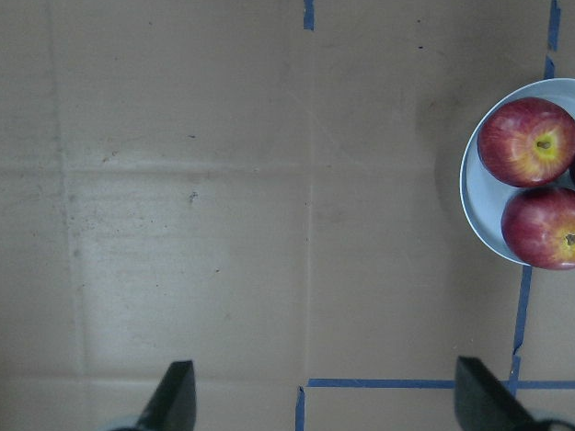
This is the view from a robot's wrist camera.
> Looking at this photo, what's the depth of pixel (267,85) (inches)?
Somewhere near 16.3 inches.
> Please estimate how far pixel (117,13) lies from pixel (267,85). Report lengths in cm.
Looks like 15.6 centimetres.
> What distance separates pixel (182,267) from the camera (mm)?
Around 449 millimetres.
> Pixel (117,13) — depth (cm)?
40.3 centimetres from the camera.
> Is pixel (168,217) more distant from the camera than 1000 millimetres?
No.
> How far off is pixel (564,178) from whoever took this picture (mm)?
412 millimetres.
